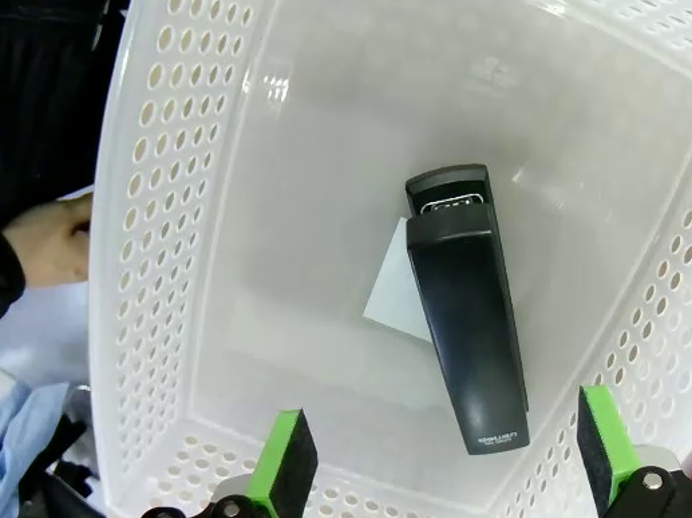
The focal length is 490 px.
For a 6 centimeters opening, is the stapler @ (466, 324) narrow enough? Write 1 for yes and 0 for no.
1
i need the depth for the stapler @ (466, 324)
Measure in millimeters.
That's 161 millimeters.
